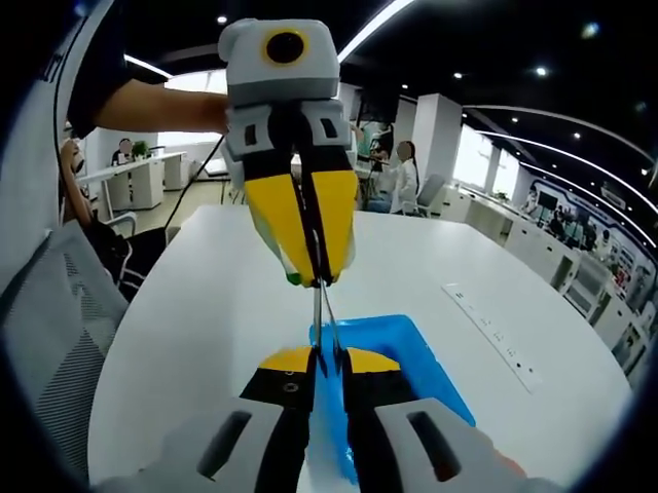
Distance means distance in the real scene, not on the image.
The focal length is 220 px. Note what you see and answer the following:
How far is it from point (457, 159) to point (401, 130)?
4.705ft

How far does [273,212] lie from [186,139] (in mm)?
4775

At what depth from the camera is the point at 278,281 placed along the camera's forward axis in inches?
13.73

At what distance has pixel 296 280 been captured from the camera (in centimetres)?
8.3

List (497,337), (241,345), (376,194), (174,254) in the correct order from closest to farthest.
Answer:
(241,345) < (497,337) < (174,254) < (376,194)

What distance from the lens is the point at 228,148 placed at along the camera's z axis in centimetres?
10.0

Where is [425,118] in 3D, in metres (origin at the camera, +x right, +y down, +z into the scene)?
(1.826, -2.574, 3.362)

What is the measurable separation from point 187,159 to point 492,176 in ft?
23.44

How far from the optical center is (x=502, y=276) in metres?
0.50

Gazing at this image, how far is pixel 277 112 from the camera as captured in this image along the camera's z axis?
123mm

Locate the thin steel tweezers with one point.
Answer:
(318, 306)

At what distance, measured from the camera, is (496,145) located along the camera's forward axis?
13.151 feet

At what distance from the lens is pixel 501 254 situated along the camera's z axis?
0.68 m

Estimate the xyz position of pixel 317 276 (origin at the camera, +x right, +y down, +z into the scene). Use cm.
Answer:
(-0.5, 1.0, 8.1)

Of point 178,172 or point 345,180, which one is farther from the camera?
point 178,172

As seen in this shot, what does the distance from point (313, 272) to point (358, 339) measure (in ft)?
0.62

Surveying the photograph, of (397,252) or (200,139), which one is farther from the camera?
(200,139)

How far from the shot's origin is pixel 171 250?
1.201 feet
